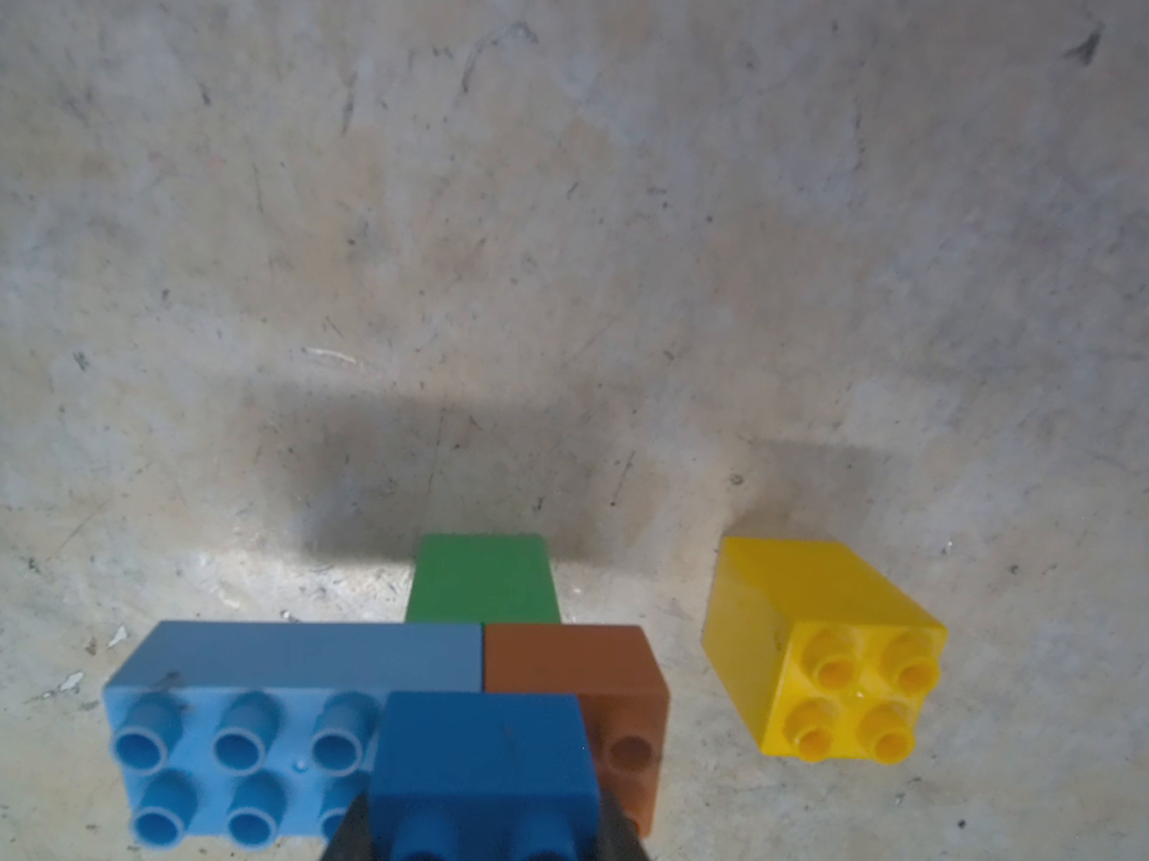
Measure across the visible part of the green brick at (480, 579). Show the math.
Physical size ≈ 3.2 cm
Endpoints: (413, 579), (553, 579)
Size in pixels = 553 − 413 = 140 px
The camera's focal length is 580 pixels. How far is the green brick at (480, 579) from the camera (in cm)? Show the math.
Distance from the camera = focal length × physical size ÷ size in pixels = 580 × 3.2 ÷ 140 = 13.3 cm
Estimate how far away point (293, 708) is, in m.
0.098
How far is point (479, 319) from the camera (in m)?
0.131
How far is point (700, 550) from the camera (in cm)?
15.0
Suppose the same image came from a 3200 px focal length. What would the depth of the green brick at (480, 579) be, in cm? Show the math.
Distance from the camera = focal length × physical size ÷ size in pixels = 3200 × 3.2 ÷ 140 = 73.1 cm
